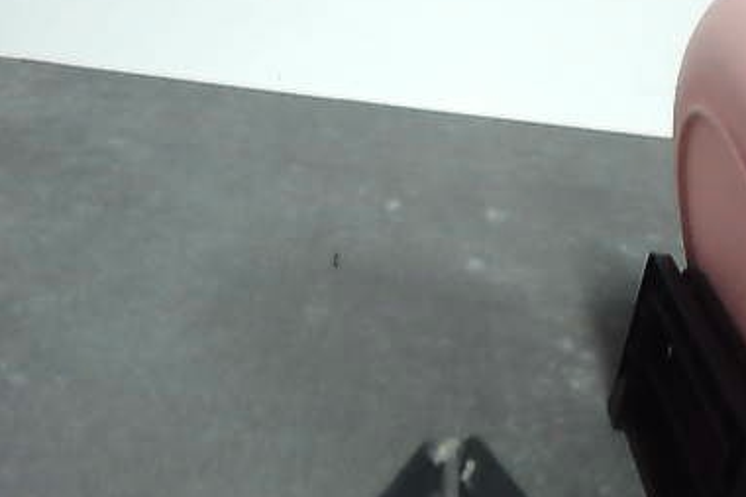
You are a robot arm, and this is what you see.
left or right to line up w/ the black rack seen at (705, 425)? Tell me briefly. Right.
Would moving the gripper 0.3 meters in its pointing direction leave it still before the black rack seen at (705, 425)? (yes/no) No
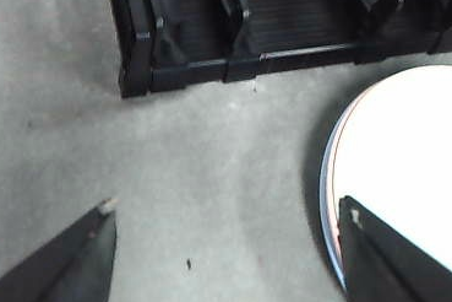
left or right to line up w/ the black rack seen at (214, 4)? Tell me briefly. Left.
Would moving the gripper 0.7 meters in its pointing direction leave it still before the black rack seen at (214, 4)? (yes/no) No
